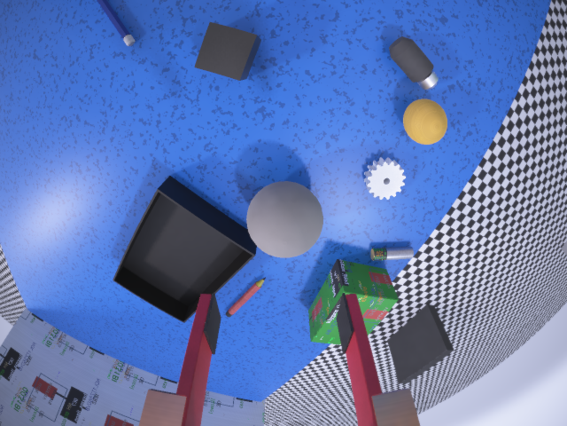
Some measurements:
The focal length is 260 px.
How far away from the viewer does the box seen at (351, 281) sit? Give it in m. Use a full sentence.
Measured from the camera, the box seen at (351, 281) is 0.267 m away.

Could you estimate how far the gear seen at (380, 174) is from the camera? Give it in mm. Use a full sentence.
In this image, the depth of the gear seen at (380, 174) is roughly 229 mm.

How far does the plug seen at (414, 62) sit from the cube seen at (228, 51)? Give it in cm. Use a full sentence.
From the cube seen at (228, 51) to the plug seen at (414, 62) it is 14.1 cm.

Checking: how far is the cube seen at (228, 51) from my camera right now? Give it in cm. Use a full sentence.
In this image, the depth of the cube seen at (228, 51) is roughly 15.7 cm.

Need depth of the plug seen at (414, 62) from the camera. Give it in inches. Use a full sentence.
The z-distance from the camera to the plug seen at (414, 62) is 6.5 in.

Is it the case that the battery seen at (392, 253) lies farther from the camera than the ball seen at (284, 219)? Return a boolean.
true

